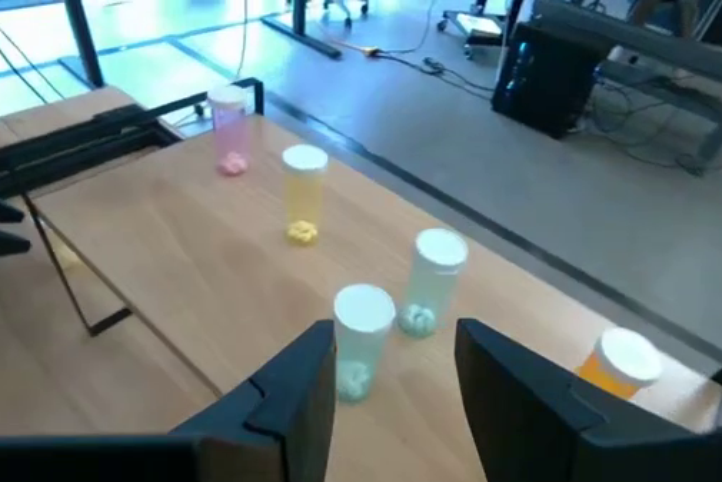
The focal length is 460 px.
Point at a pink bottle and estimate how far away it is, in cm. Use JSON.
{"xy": [228, 97], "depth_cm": 31.2}
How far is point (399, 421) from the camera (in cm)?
22.7
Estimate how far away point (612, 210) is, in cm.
210.3
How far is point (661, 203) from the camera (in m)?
2.203
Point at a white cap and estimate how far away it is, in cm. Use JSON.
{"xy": [441, 243], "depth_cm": 23.1}
